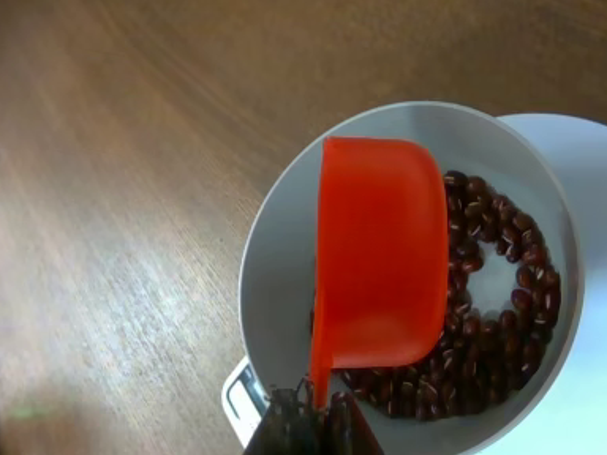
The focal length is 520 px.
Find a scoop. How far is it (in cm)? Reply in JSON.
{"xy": [381, 209], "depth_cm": 10.8}
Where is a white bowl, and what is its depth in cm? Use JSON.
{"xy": [473, 142], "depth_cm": 18.6}
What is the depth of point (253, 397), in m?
0.264
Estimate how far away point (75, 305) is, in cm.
39.7
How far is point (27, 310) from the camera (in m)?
0.430
